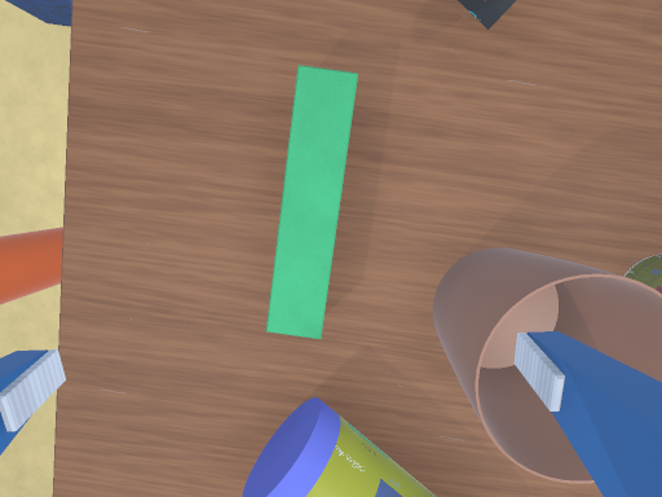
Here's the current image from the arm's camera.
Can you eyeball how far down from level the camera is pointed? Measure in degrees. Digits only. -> 81
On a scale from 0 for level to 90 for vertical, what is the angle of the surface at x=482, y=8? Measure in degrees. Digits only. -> 90
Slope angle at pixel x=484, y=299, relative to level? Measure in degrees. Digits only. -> 88
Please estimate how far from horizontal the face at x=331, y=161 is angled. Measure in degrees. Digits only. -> 0
